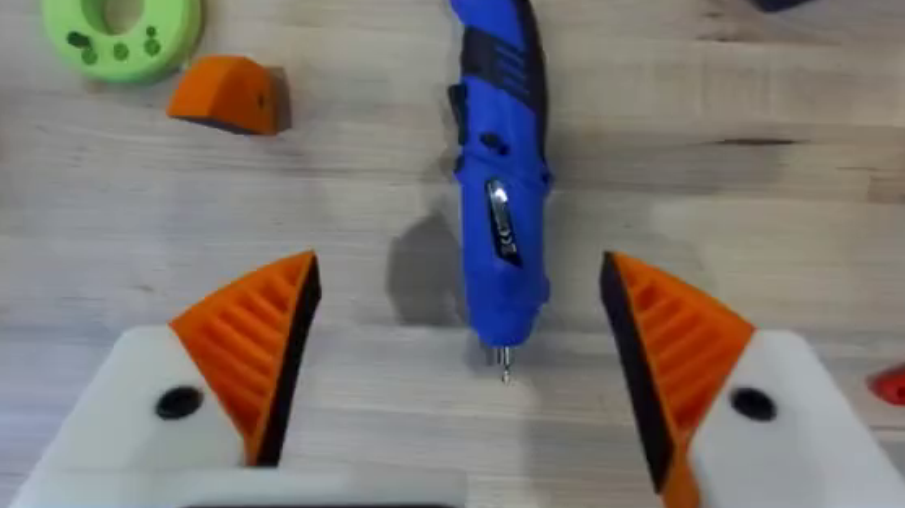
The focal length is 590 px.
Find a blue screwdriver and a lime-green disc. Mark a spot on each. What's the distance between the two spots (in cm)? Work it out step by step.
Blue screwdriver: pixel (501, 94), depth ≈ 32.0 cm
Lime-green disc: pixel (129, 57), depth ≈ 34.3 cm
Difference across the image ≈ 21.5 cm
Depth difference = 34.3 - 32.0 = 2.3 cm
Straight-line distance = sqrt(difference across the image^2 + depth difference^2) = sqrt(21.5^2 + 2.3^2) = 21.6 cm
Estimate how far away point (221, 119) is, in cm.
29.2
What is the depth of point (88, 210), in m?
0.373
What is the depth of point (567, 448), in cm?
37.6
